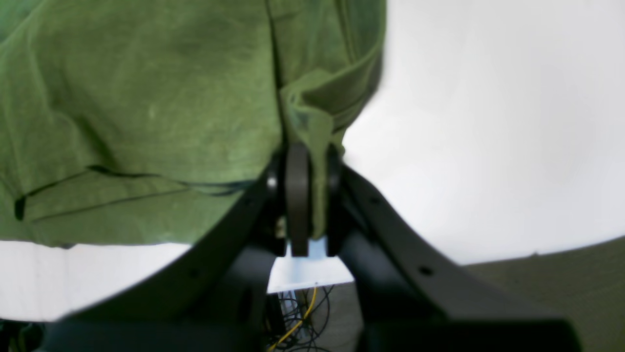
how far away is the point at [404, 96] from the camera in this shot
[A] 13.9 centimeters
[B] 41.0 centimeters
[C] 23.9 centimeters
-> A
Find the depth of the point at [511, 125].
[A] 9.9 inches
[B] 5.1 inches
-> B
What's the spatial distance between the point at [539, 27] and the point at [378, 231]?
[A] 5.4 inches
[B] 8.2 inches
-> A
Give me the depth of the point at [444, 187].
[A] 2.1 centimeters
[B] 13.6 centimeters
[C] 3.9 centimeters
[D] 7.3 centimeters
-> B
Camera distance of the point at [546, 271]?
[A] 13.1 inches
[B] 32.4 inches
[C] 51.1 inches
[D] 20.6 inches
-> B
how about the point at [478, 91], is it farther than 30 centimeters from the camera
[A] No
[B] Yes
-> A
